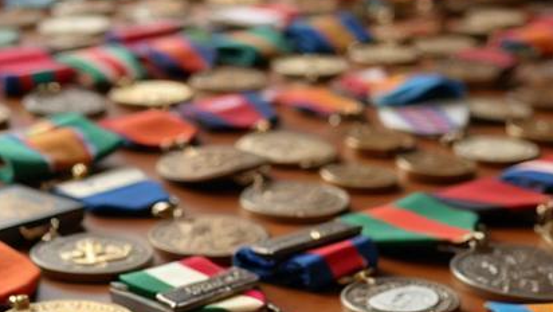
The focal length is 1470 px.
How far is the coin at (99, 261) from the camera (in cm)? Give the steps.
Edges: (30, 257), (154, 257)
Physical size: about 3.6 cm
Apparent size = 154 - 30 = 124 px
Distance from the camera = focal length * physical size / apparent size = 1470 * 3.6 / 124 = 42.7 cm
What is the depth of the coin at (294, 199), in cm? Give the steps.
Edges: (239, 201), (350, 201)
Physical size: about 3.6 cm
Apparent size = 350 - 239 = 111 px
Distance from the camera = focal length * physical size / apparent size = 1470 * 3.6 / 111 = 47.7 cm
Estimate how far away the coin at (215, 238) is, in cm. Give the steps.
Edges: (148, 234), (264, 239)
Physical size: about 3.5 cm
Apparent size = sqrt((264 - 148)^2 + (239 - 234)^2) = 116 px
Distance from the camera = focal length * physical size / apparent size = 1470 * 3.5 / 116 = 44.4 cm
